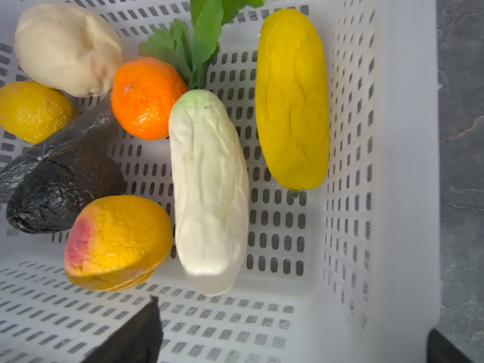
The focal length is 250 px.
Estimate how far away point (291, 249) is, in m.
0.18
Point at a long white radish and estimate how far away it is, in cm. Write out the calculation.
Position in the image: (210, 193)
Edges: (205, 90), (217, 294)
Apparent span = √((217 − 205)² + (294 − 90)²) = 204 px
Real span ≈ 13.0 cm
Distance from the camera = focal length × real span ÷ apparent span = 250 × 13.0 ÷ 204 = 15.9 cm
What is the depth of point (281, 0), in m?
0.17
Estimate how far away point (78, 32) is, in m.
0.19
